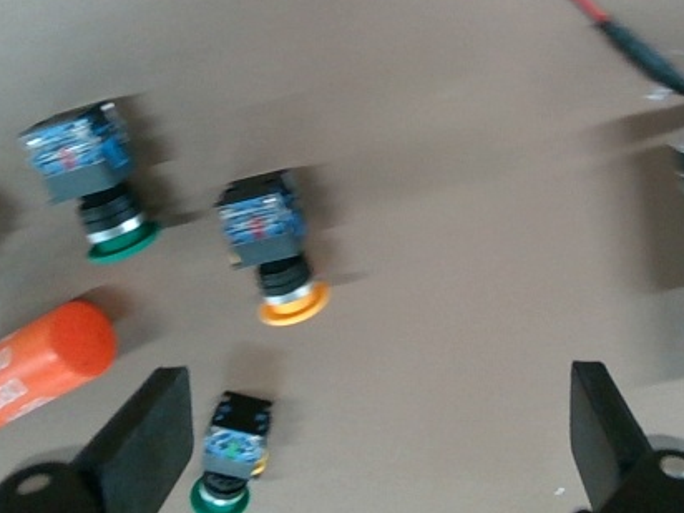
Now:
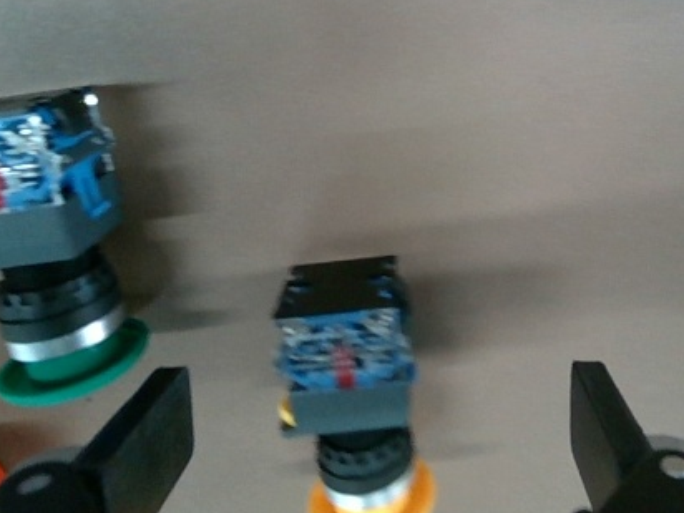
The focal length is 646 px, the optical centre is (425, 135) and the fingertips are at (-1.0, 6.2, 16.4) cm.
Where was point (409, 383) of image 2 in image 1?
[296, 234]
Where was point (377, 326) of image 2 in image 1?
[271, 203]
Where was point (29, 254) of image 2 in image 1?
[90, 188]
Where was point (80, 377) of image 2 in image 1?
[126, 247]
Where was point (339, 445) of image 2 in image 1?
[267, 271]
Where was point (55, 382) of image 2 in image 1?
[114, 251]
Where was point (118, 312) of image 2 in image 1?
[141, 215]
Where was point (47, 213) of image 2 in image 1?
[94, 167]
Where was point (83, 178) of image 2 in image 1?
[109, 148]
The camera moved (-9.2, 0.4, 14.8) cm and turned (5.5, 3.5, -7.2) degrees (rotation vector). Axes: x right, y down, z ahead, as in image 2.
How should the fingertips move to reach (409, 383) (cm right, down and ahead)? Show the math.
Match in image 1: (296, 234)
Lens distortion: small
With the camera's turn undone = (296, 234) rotated by (-5.5, -3.5, 7.2) degrees = (236, 280)
Parallax in x = 236 - 409 = -173 px
Pixels from centre = 236 - 425 = -189 px
Depth = (focal length * move right - pixels from centre * move ahead) / parallax = (646 * (-9.2) - (-189) * 14.8) / (-173) = (-5943.2 - (-2797.2)) / (-173) = -3146 / (-173) = 18.2 cm
Right of the camera = (x - centre x) * depth / focal length = (409 - 425) * 18.2 / 646 = -0.5 cm
Down from the camera = (y - centre y) * depth / focal length = (383 - 135) * 18.2 / 646 = 7.0 cm
Offset = (right, down, depth) - fingertips = (-0.5, 7.0, 18.2) - (-1.0, 6.2, 16.4) = (0.5, 0.8, 1.8) cm
Between the fingers? no
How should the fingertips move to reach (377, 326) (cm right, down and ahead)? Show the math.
Match in image 1: (271, 203)
Lens distortion: small
With the camera's turn undone = (271, 203) rotated by (-5.5, -3.5, 7.2) degrees = (215, 245)
Parallax in x = 215 - 377 = -162 px
Pixels from centre = 215 - 425 = -210 px
Depth = (focal length * move right - pixels from centre * move ahead) / parallax = (646 * (-9.2) - (-210) * 14.8) / (-162) = (-5943.2 - (-3108)) / (-162) = -2835.2 / (-162) = 17.5 cm
Right of the camera = (x - centre x) * depth / focal length = (377 - 425) * 17.5 / 646 = -1.3 cm
Down from the camera = (y - centre y) * depth / focal length = (326 - 135) * 17.5 / 646 = 5.2 cm
Offset = (right, down, depth) - fingertips = (-1.3, 5.2, 17.5) - (-1.0, 6.2, 16.4) = (-0.3, -1.0, 1.1) cm
Between the fingers? maybe
